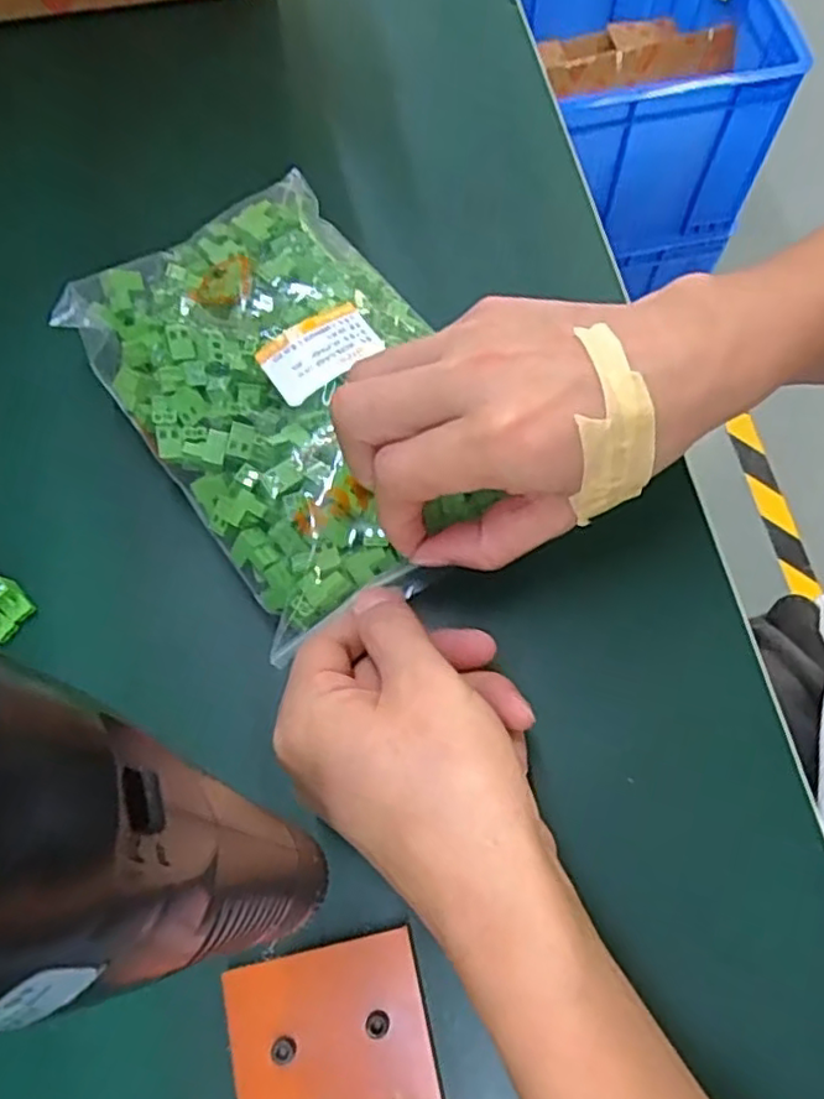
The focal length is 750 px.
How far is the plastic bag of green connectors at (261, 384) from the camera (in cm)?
33.1
